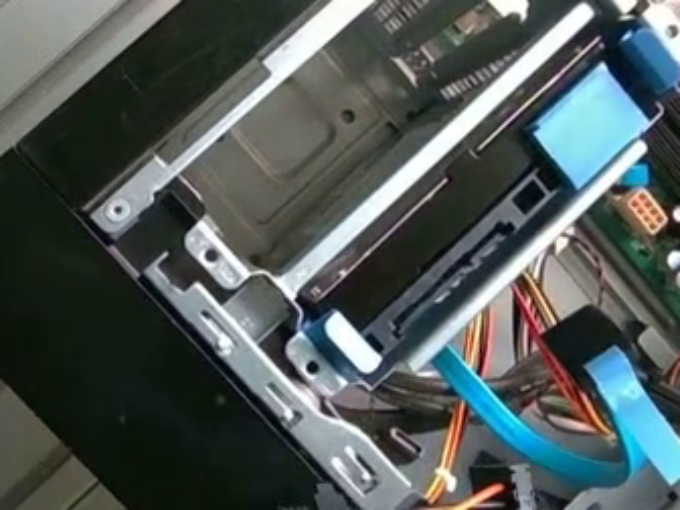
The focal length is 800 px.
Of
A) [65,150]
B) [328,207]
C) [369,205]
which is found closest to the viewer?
[65,150]

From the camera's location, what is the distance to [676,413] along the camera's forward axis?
317mm

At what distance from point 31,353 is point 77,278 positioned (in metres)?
0.018

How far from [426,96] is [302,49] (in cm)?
17.4

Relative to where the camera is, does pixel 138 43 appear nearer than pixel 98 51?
Yes

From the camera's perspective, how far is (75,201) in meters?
0.164

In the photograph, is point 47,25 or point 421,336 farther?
point 47,25

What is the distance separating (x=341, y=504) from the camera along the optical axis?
0.161 meters

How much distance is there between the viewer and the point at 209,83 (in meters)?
0.169

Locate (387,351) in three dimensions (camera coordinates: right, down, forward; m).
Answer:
(0.011, 0.024, 0.201)

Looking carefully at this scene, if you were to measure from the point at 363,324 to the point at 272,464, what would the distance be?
0.042 meters

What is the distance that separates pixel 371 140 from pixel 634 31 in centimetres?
15.9

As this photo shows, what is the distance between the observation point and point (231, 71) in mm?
170

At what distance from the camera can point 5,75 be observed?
32.4 cm

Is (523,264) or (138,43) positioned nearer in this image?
(138,43)

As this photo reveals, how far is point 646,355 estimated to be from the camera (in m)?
0.372

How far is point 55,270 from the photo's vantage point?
0.537ft

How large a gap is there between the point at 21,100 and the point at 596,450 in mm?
286

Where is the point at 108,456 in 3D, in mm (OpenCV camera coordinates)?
(-49, 43, 168)

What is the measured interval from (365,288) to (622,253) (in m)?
0.206

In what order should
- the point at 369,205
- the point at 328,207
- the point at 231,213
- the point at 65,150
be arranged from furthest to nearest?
the point at 231,213 → the point at 328,207 → the point at 369,205 → the point at 65,150

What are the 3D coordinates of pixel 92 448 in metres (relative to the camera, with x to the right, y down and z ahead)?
(-0.053, 0.041, 0.167)

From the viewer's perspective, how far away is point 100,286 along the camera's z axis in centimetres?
16.6
